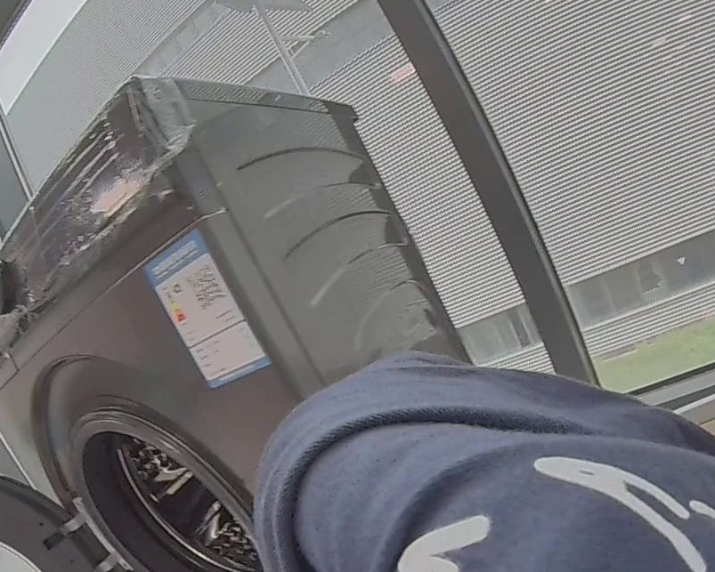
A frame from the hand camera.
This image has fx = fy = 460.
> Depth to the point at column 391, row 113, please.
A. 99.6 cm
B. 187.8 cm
A.
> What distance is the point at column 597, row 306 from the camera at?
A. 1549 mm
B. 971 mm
B.
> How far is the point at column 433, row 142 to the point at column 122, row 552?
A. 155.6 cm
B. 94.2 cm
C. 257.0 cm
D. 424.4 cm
B.
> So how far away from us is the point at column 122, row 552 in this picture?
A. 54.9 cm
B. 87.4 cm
A.
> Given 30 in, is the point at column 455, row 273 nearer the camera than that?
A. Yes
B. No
B.
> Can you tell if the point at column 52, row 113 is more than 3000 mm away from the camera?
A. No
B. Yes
A.
